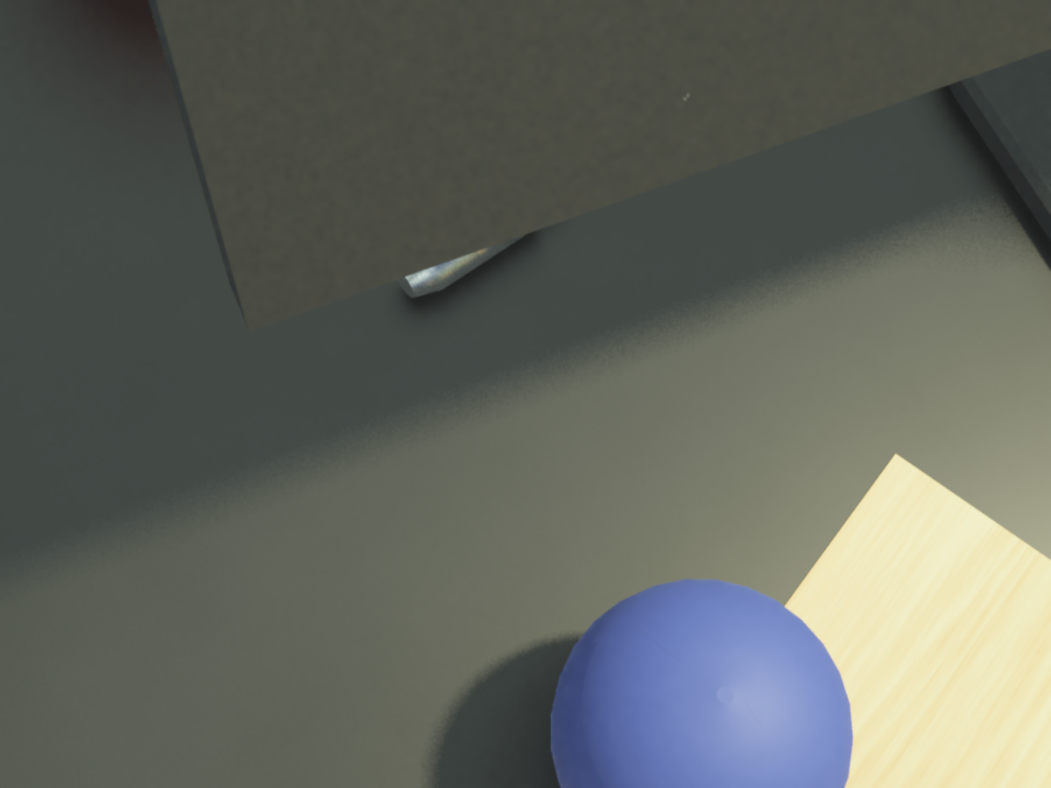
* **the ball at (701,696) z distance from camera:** 25cm
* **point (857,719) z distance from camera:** 31cm
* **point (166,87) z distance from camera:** 37cm
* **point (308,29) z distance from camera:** 15cm
